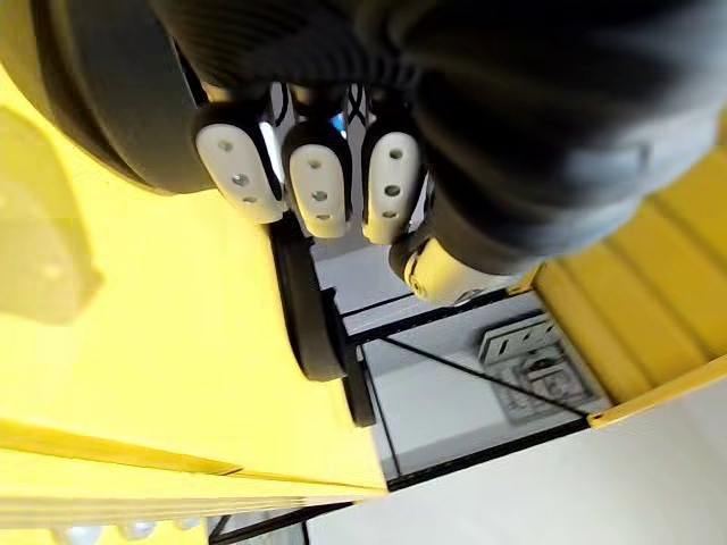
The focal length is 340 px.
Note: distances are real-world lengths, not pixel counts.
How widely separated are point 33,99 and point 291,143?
88 mm

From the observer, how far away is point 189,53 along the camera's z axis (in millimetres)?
65

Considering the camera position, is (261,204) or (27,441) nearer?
(27,441)

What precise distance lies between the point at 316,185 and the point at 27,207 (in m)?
0.073

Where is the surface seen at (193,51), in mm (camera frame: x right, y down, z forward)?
(-33, -43, 64)

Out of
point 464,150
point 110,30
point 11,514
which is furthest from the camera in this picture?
point 110,30

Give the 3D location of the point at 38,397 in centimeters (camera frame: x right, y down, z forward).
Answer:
(-7.1, 2.5, 7.2)

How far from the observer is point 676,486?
159.1 centimetres

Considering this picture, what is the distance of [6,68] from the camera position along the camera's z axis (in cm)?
9.9

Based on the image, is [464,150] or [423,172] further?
[423,172]

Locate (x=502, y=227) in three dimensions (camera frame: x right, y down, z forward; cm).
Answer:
(2.4, -1.0, 6.3)

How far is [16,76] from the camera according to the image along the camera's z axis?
0.336 feet

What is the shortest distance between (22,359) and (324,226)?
0.081 meters

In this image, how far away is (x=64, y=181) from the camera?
0.334 feet

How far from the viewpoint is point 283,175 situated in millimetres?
104

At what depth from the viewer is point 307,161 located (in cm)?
9.3

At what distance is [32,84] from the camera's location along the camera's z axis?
0.105 meters

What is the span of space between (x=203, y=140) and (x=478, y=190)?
6.5 centimetres

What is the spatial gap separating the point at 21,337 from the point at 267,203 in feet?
0.211

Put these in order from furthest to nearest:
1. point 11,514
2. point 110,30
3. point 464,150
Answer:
point 110,30 > point 11,514 > point 464,150

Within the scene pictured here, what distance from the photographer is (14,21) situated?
99 millimetres

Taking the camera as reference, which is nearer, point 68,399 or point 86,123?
point 68,399

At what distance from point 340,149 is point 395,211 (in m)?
0.023
